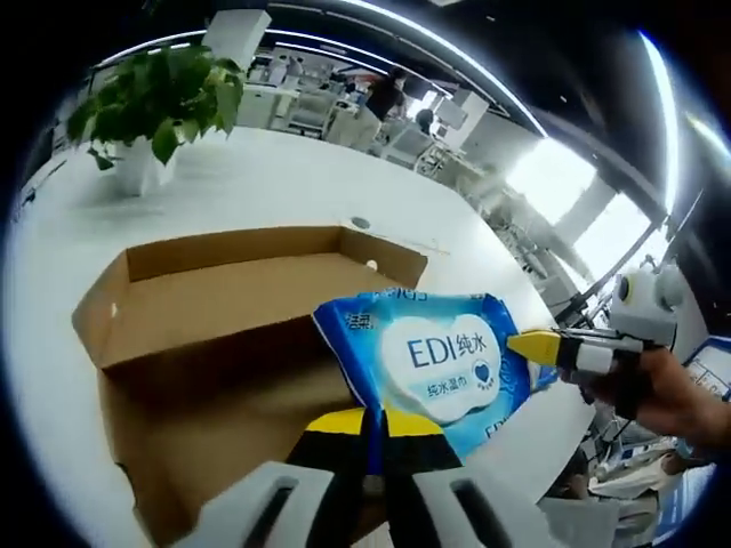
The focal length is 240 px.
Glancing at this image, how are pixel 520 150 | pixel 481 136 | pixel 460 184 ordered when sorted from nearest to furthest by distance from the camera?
pixel 460 184, pixel 520 150, pixel 481 136

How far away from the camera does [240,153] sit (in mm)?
472

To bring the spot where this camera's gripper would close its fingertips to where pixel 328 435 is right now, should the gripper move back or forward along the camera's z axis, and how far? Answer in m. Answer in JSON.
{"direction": "back", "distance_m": 0.046}

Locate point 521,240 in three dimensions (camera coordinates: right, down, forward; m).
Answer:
(1.767, -0.696, 2.488)

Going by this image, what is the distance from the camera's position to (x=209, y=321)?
0.461ft

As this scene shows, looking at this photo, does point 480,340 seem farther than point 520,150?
No

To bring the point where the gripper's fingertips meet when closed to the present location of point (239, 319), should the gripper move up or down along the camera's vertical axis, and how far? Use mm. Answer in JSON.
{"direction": "up", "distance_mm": 35}

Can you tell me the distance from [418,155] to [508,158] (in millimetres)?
3163

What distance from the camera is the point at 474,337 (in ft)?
0.544

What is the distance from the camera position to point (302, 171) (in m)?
0.522

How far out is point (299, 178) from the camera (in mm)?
492

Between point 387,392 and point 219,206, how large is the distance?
0.402 metres

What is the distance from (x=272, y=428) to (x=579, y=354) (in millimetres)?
264

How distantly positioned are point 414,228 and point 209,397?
528 millimetres

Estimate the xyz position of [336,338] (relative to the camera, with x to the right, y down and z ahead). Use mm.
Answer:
(-20, 21, 119)

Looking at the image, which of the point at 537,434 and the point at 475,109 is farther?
the point at 475,109

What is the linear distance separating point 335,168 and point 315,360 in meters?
0.584

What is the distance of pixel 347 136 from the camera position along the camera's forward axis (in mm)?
2260

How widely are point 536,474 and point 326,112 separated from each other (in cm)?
317.2

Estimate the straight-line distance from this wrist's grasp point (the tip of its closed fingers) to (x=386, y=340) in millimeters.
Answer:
29

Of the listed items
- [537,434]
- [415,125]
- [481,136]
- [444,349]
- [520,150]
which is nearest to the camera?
[444,349]

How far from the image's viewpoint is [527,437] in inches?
11.54

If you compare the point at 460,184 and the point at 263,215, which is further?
the point at 460,184

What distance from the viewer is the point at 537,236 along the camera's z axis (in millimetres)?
2496

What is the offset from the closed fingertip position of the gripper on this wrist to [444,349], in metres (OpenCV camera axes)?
(0.045, -0.018, 0.019)

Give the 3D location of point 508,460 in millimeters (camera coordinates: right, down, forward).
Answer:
(194, 239, 252)

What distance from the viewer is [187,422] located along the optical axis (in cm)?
13.9
